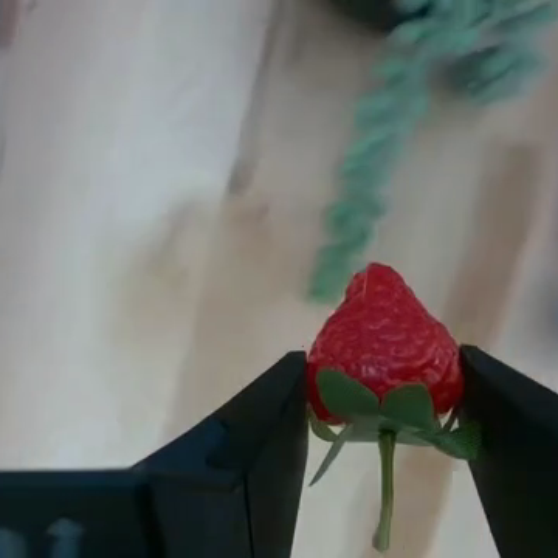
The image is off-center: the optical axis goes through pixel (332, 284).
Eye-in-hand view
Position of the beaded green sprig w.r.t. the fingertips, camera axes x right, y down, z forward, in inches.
1.8, -3.7, 2.9
